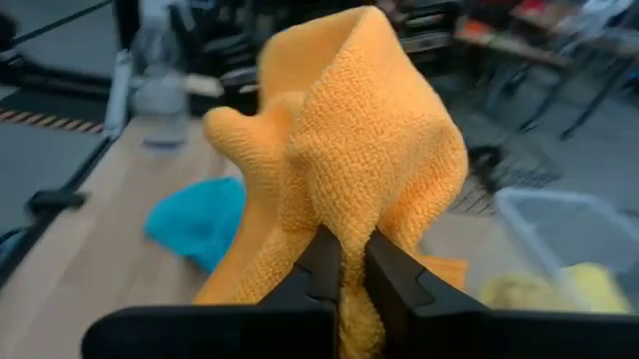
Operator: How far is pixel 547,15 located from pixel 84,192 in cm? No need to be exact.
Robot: Roughly 421 cm
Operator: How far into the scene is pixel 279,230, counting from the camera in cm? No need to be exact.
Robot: Roughly 10 cm
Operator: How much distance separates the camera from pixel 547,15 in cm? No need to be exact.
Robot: Roughly 326 cm
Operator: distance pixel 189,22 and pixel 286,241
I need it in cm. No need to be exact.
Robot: Roughly 47 cm
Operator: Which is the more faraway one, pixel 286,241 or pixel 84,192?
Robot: Pixel 84,192
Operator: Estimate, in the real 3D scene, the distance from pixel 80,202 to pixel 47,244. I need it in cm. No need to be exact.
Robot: Roughly 7 cm
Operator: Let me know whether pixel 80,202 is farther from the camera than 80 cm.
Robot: No
